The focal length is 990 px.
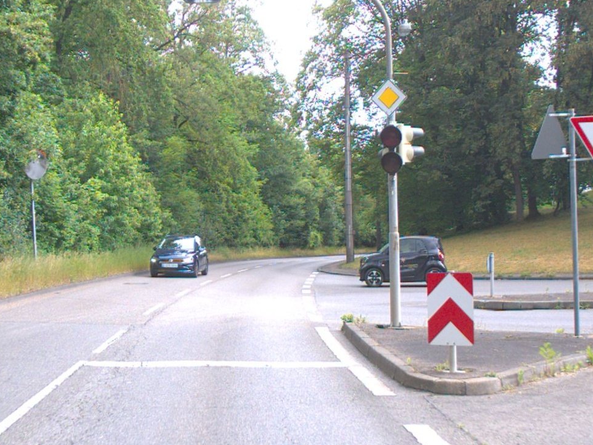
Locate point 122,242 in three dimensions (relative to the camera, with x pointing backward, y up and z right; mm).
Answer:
(-37143, -709, -6603)

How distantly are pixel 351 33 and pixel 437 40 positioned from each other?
5886mm

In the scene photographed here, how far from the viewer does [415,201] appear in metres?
54.9

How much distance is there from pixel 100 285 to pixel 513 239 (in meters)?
20.7

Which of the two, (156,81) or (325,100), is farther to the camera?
(325,100)

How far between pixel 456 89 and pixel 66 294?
30.0 meters

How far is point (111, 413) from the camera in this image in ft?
29.7

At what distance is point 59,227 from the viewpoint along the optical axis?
30.2 metres

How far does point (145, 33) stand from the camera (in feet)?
158

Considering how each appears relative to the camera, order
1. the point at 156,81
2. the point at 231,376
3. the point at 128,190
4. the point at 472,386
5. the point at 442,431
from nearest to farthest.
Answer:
the point at 442,431, the point at 472,386, the point at 231,376, the point at 128,190, the point at 156,81

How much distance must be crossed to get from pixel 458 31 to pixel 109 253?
20601 millimetres

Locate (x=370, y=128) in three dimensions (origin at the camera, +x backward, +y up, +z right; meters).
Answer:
(-54.52, 4.88, 4.01)

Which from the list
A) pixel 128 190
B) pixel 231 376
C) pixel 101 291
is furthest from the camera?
pixel 128 190

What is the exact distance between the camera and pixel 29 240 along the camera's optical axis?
28765mm

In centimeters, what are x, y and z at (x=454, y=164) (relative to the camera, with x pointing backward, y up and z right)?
(-5567, 307, 868)

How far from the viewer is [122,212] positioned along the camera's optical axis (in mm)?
38385

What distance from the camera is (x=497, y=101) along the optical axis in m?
50.3

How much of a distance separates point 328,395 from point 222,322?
850cm

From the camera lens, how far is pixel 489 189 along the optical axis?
49524mm

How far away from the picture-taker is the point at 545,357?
477 inches

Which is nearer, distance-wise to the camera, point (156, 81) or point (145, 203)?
point (145, 203)

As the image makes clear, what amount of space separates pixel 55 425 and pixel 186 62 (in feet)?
166

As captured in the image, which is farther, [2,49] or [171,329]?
[2,49]
